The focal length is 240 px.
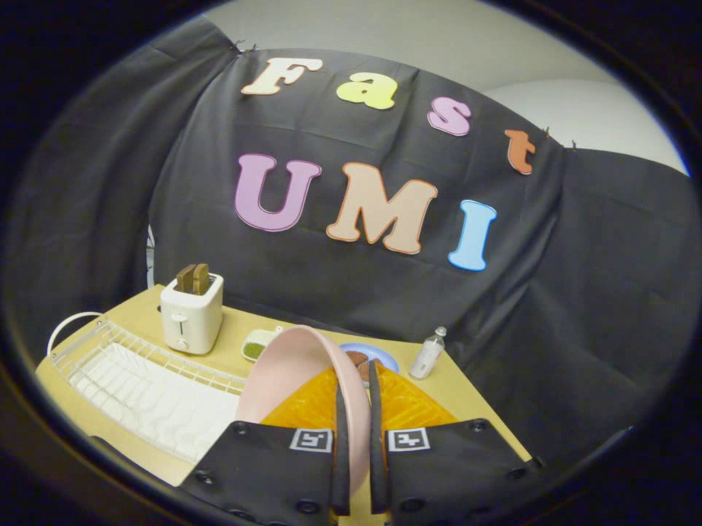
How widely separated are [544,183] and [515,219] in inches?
11.50

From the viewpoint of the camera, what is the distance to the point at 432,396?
0.525 m

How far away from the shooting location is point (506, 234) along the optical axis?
82.8 centimetres

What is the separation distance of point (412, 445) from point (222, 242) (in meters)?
0.942

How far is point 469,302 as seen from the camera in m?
0.841

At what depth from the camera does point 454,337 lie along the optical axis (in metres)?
0.897

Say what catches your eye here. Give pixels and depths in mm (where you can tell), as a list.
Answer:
- rack (144,387)
- small clear bottle (428,354)
- white toaster (191,315): 442 mm
- small white dish (256,344): 595 mm
- table (239,321): 703 mm
- blue dish (379,355): 669 mm

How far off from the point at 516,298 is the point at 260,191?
3.787 ft

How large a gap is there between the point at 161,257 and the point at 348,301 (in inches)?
33.55

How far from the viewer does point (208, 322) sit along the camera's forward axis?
0.495 m

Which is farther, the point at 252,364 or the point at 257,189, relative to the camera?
the point at 257,189

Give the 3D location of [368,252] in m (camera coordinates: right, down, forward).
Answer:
(0.061, -0.044, 0.860)

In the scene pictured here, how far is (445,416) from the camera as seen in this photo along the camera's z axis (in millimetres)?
74

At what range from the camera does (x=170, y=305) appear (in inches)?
16.75

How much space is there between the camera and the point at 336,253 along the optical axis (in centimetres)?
85.8

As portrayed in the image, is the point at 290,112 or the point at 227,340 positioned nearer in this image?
the point at 227,340

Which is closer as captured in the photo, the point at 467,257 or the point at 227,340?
the point at 227,340

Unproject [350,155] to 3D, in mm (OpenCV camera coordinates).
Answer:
(-5, -447, 786)
